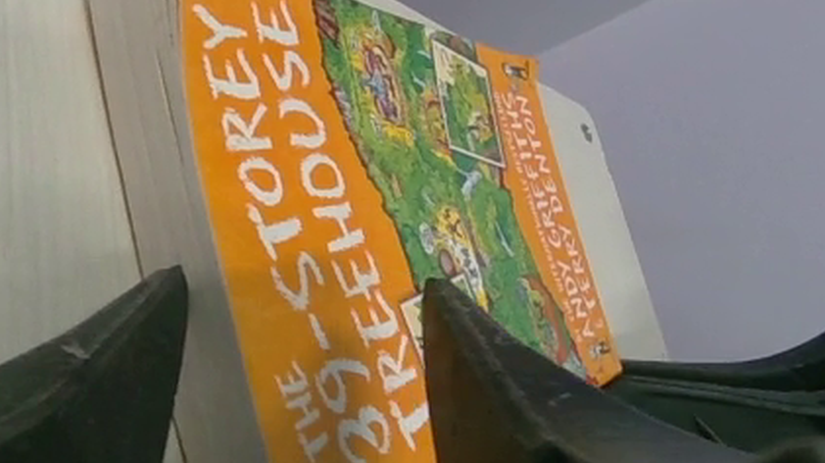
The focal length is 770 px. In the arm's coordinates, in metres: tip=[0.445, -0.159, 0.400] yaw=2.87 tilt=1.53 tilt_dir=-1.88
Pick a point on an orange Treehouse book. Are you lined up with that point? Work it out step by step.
Orange Treehouse book: pixel (367, 146)
Where the gripper would land if it went straight down: (271, 305)
Gap right in the image ≈ 0.027 m
Gap up in the image ≈ 0.057 m
Image right, in the arm's axes = (cos(yaw), sin(yaw)) = (cos(2.87), sin(2.87)) = (-0.963, 0.268)
Image up, in the arm's axes = (-sin(yaw), cos(yaw)) = (-0.268, -0.963)
Move = gap right · image right + gap up · image up = 0.027 · (-0.963, 0.268) + 0.057 · (-0.268, -0.963) = (-0.041, -0.048) m
Target = tip + move = (0.445, -0.159) + (-0.041, -0.048) = (0.404, -0.207) m
Distance to move = √((-0.041)² + (-0.048)²) = 0.063 m
Lined up (within 0.02 m)? 0.063 ≥ 0.02, so no
